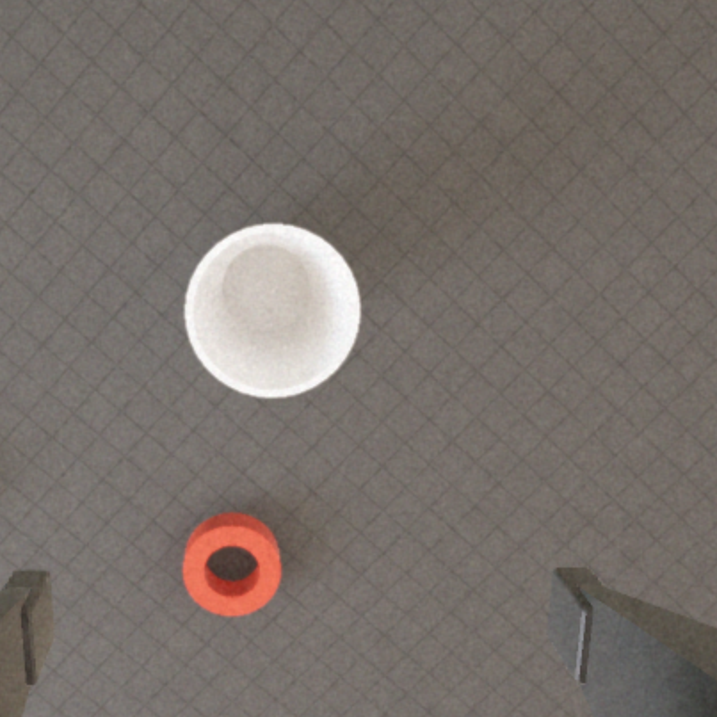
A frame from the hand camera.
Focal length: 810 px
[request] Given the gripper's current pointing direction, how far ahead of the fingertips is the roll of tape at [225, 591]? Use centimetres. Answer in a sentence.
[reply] In the pointing direction, the distance still to close between the jaws and the roll of tape is 28.3 centimetres.
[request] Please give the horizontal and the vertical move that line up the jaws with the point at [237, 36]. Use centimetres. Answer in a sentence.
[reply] Lining up the fingers on the point at [237, 36] means moving them 1.5 centimetres to the left and 14.3 centimetres up.
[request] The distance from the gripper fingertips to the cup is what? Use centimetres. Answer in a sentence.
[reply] The Euclidean distance from the gripper fingertips to the cup is 29.8 centimetres.
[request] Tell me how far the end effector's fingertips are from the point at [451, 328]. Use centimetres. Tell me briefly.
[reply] Distance from the fingertips to the point at [451, 328]: 32.0 centimetres.
